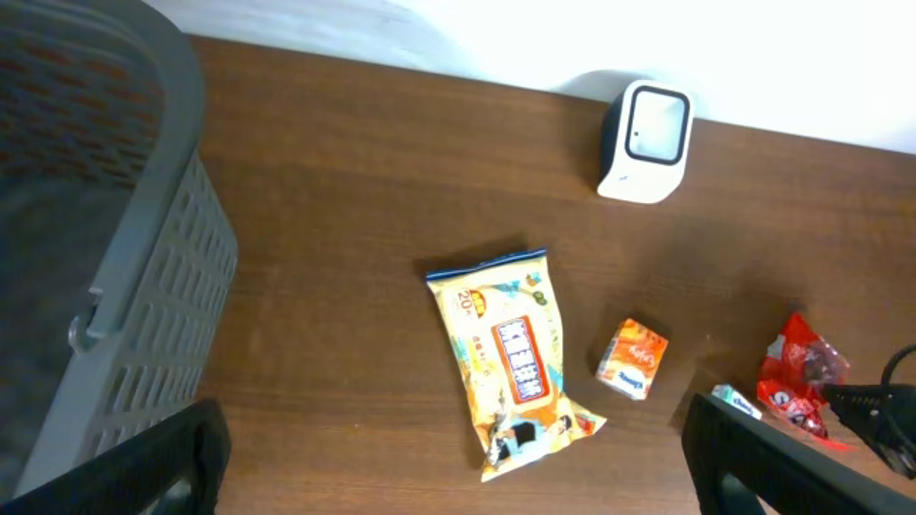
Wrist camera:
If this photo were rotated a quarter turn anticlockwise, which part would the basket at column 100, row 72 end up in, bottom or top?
bottom
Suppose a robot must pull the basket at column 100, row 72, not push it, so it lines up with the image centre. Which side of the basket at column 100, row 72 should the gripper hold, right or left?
right
